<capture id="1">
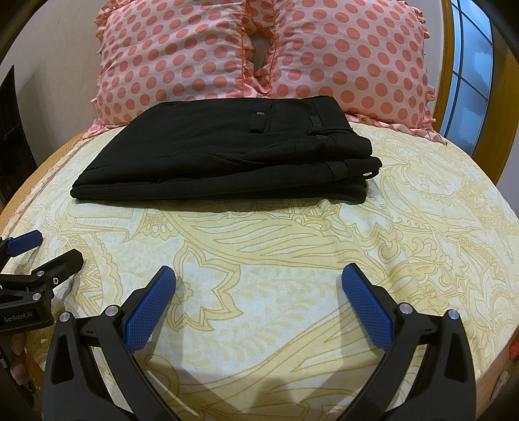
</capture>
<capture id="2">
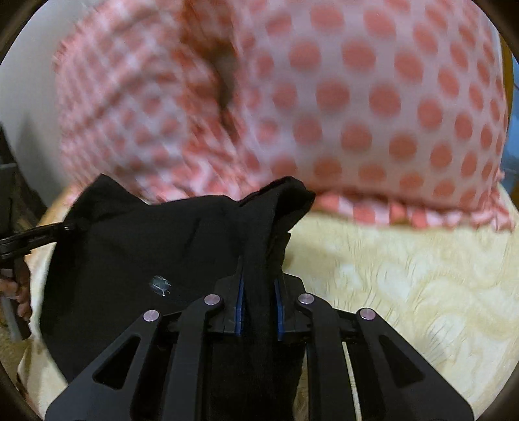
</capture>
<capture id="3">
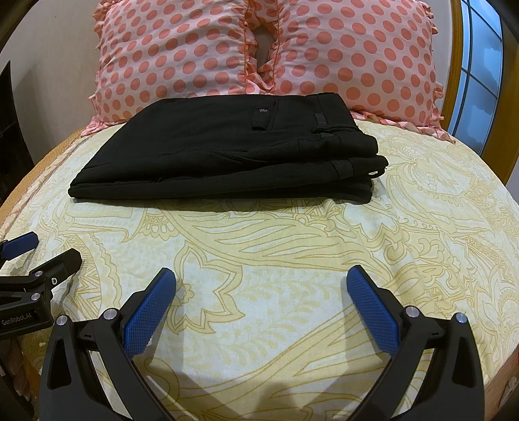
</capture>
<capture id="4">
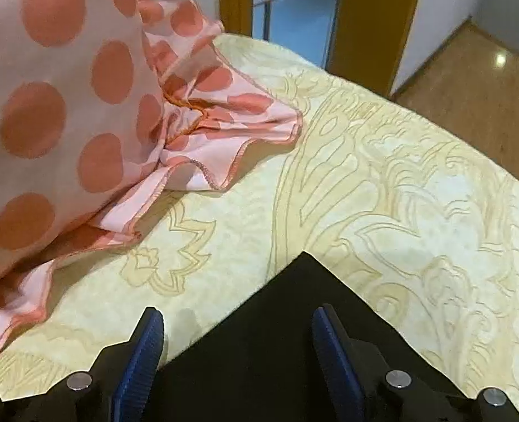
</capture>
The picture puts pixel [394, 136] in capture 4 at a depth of 193 mm.
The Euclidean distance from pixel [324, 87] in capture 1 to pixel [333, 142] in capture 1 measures 254 mm.
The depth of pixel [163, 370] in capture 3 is 73 mm.
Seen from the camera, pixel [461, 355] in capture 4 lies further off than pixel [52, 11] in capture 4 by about 24 mm.
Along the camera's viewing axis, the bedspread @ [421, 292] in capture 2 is 118 mm out.
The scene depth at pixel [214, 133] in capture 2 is 257 mm.
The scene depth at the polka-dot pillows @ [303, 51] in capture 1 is 285 mm.
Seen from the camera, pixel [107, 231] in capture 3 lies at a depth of 139 mm.
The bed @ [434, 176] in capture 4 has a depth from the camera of 177 mm.
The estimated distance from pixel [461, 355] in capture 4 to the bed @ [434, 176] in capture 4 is 100 mm.
